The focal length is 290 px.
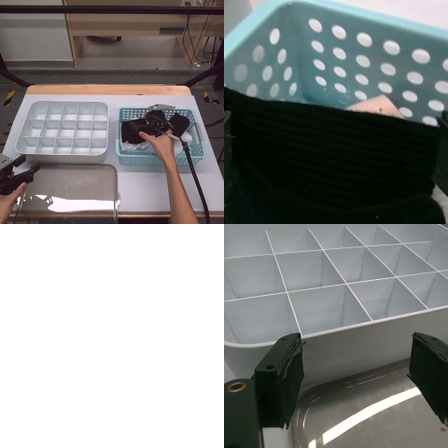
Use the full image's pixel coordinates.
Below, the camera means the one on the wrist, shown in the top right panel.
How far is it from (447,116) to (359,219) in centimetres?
4.2

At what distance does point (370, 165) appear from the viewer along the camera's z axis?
11.4cm

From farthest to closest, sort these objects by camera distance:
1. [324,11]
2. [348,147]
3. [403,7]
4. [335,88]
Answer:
[403,7] > [335,88] > [324,11] > [348,147]

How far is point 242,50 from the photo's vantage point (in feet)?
0.47

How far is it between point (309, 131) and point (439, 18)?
205 mm

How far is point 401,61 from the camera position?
155mm

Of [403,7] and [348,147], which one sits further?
[403,7]

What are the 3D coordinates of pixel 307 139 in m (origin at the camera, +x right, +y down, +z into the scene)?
(-0.011, 0.011, 0.113)

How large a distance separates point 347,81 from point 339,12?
0.05m

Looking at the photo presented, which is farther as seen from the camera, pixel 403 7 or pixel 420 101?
pixel 403 7

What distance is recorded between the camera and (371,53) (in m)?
0.16

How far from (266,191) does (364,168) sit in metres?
0.04

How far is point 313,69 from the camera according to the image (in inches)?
7.66

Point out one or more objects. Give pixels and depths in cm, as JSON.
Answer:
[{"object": "black cloth", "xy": [328, 151], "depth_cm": 11.3}]

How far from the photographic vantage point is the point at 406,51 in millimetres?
149

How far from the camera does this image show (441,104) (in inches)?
6.46

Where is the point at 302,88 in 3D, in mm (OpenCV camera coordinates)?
(-24, -17, 209)

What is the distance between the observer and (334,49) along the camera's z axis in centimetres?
17.2
